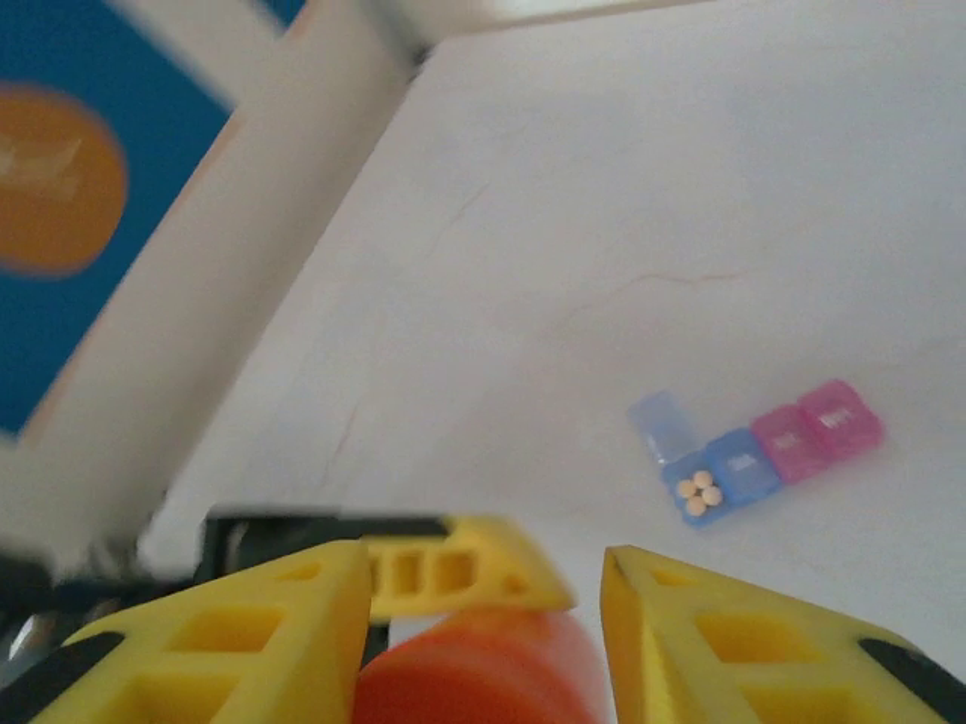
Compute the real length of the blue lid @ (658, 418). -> about 4.8 cm
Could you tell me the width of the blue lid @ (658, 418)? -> about 3.0 cm
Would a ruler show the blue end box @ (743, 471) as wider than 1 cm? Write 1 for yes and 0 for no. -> 1
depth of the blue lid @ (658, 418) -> about 39.4 cm
